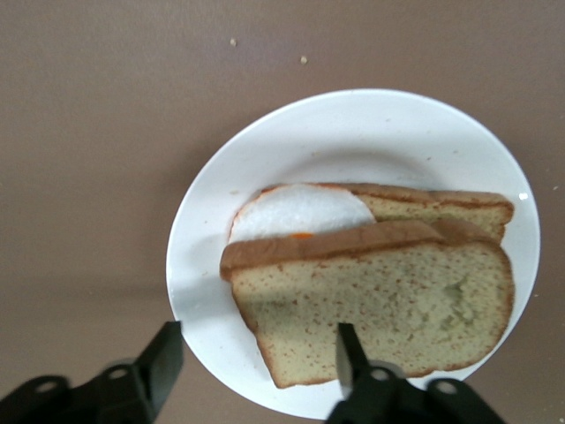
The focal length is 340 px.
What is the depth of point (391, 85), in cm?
20.3
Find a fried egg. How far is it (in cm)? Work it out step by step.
Pixel: (300, 213)
Edges: (234, 217), (362, 202)
Size in the image = √((362 − 234)² + (217 − 202)²) = 129 px
Physical size ≈ 7.5 cm
Distance = focal length × physical size / size in the image = 340 × 7.5 / 129 = 19.8 cm
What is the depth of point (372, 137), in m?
0.191
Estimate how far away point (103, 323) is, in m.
0.253
